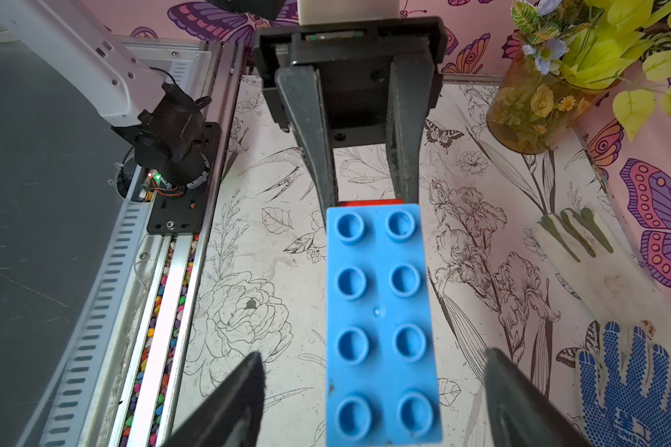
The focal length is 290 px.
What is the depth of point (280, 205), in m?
0.47
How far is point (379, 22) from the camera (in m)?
0.15
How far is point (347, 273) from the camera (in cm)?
8.9
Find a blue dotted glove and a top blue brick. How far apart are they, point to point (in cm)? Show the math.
Blue dotted glove: pixel (630, 426), depth ≈ 38.6 cm
Top blue brick: pixel (383, 399), depth ≈ 7.7 cm
Difference in the image plane ≈ 40.4 cm
Depth difference = 38.6 − 7.7 = 30.9 cm
Total distance = √(difference in the image plane² + depth difference²) = √(40.4² + 30.9²) = 50.9 cm
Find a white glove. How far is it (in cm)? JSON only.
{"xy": [621, 297], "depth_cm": 45.9}
